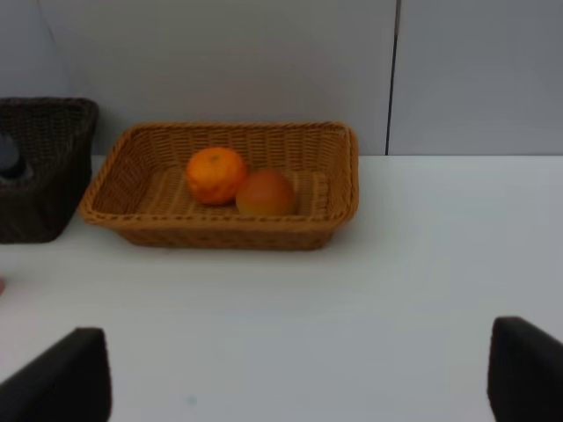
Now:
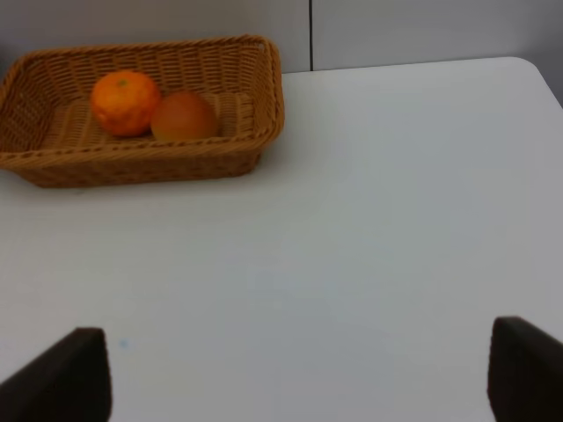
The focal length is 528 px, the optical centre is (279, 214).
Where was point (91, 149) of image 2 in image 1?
[183, 218]
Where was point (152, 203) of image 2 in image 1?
[229, 269]
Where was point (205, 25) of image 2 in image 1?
[292, 110]
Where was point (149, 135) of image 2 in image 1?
[233, 206]
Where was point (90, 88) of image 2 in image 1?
[185, 158]
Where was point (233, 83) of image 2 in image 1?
[312, 163]
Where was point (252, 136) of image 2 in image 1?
[327, 218]
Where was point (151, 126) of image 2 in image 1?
[236, 198]
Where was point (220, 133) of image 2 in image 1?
[297, 209]
